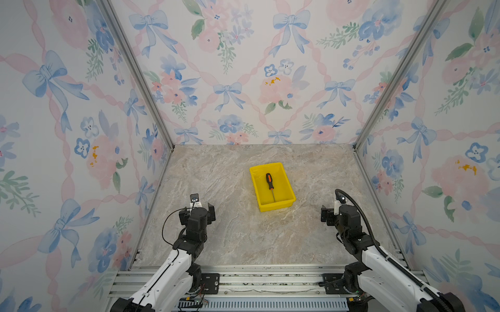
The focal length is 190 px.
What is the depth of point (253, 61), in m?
0.882
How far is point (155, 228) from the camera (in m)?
0.898
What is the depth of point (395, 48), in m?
0.825
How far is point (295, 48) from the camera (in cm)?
83.5
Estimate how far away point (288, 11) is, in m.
0.737
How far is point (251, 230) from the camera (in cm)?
89.2
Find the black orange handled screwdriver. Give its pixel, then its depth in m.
(269, 177), 1.038 m
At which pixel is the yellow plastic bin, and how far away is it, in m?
(284, 196), 0.999 m
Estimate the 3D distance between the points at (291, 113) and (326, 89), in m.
0.207
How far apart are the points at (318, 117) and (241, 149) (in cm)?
49.0
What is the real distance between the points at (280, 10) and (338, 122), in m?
0.643
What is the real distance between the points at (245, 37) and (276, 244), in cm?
89.2
